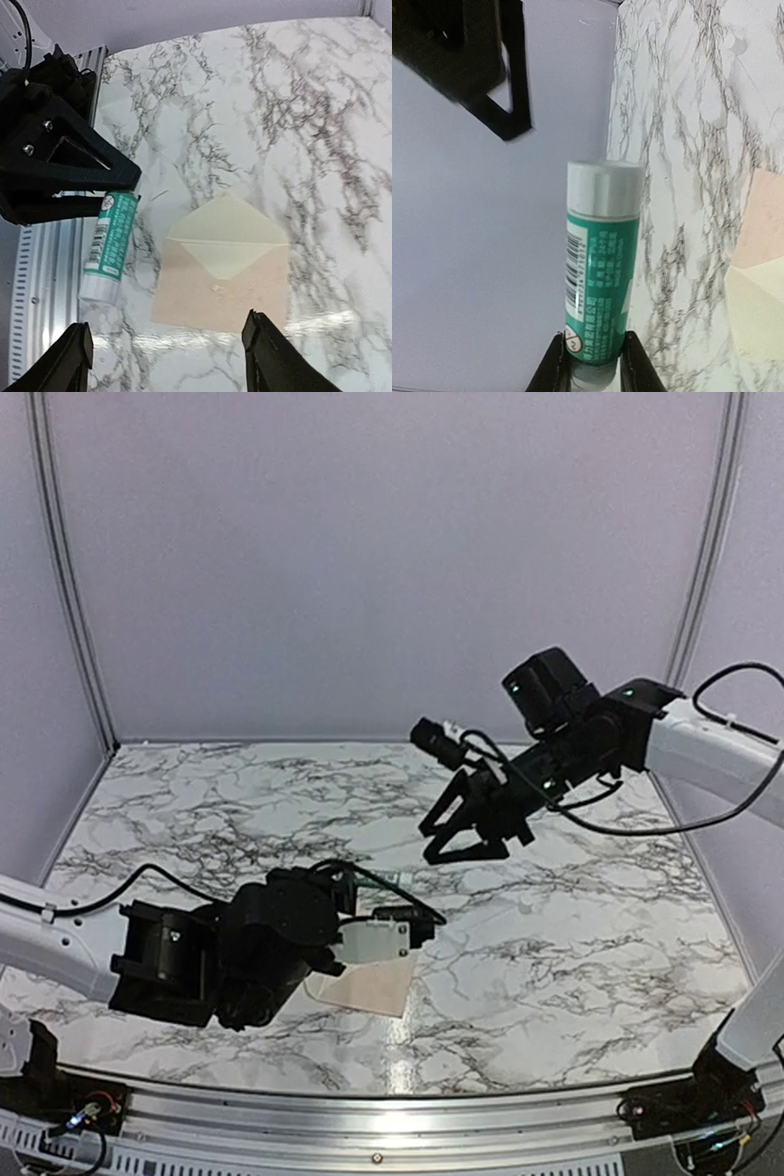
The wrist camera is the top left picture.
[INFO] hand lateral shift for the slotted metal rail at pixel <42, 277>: Left 176 mm
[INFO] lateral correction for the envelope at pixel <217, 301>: Right
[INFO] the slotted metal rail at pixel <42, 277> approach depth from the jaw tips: 239 mm
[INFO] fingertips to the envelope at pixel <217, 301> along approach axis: 164 mm
